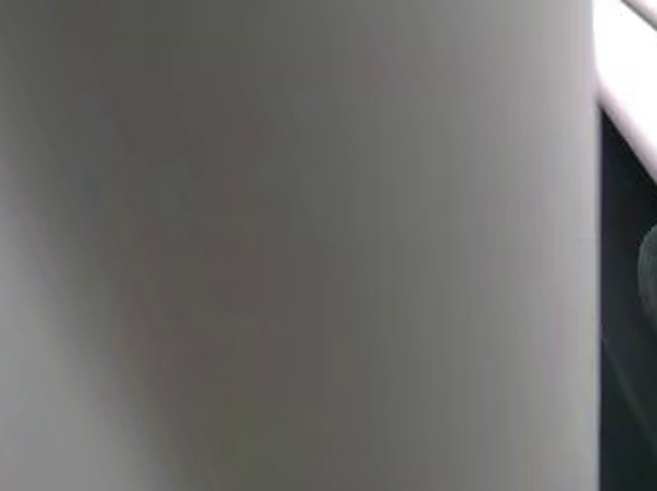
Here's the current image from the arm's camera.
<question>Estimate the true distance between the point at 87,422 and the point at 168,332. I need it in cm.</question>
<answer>1.1 centimeters</answer>
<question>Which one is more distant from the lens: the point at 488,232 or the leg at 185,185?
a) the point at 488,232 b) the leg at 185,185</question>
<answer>a</answer>
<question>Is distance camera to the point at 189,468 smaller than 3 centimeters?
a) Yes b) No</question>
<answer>b</answer>
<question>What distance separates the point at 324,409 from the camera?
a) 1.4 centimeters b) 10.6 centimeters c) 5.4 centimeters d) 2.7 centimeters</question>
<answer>c</answer>
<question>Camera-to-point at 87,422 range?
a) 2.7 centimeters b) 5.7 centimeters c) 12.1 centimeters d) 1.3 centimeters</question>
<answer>b</answer>
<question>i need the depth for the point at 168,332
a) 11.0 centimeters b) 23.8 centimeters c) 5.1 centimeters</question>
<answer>c</answer>
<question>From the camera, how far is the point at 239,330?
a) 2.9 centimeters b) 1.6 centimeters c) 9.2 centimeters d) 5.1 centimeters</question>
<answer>d</answer>
